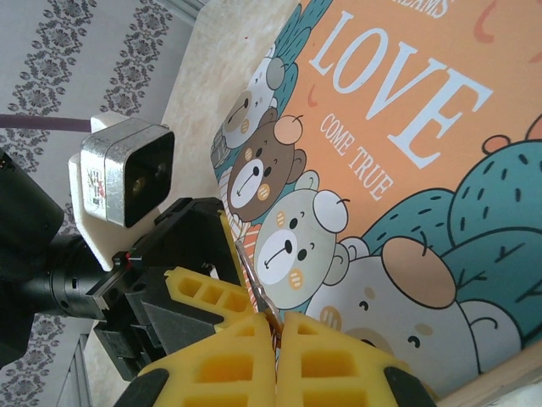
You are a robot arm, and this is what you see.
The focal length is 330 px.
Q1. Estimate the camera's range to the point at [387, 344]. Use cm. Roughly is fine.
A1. About 8 centimeters.

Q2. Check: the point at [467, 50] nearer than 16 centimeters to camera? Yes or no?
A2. Yes.

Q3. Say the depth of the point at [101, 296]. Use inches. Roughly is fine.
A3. About 6 inches.

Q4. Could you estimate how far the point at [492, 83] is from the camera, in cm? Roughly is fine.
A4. About 8 centimeters.

